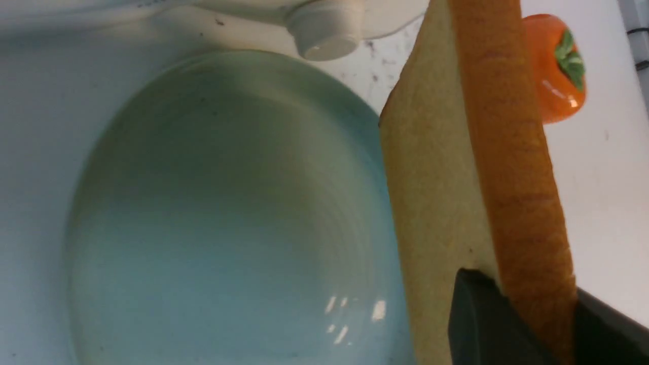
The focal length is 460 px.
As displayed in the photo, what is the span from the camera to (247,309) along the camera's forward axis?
19.1 cm

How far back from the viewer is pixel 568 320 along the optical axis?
0.312 feet

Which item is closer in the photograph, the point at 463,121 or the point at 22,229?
the point at 463,121

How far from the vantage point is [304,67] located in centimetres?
23.0

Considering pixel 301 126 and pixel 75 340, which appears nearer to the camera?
pixel 75 340

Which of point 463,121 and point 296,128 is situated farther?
point 296,128

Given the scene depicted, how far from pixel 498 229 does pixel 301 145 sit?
0.462 feet

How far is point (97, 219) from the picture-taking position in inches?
6.33

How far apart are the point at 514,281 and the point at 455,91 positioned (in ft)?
0.151

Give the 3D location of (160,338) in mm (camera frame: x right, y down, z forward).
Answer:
(-61, 55, 168)

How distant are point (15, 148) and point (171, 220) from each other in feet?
0.181

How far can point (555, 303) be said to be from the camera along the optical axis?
0.098 metres

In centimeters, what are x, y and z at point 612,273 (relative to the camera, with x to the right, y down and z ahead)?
(34.1, 10.2, 55.2)

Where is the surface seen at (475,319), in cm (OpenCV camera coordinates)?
(3.0, 2.7, 9.3)

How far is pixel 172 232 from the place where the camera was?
0.578 ft

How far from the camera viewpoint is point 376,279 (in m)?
0.244

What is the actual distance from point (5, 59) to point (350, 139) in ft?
0.505

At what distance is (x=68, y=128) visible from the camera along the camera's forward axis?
160mm

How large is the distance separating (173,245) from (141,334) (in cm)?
3.3

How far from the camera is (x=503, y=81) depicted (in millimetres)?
105

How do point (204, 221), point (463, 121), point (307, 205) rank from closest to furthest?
point (463, 121), point (204, 221), point (307, 205)

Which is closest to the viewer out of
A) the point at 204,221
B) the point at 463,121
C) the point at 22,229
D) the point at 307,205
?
the point at 463,121

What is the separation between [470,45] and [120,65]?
5.25 inches
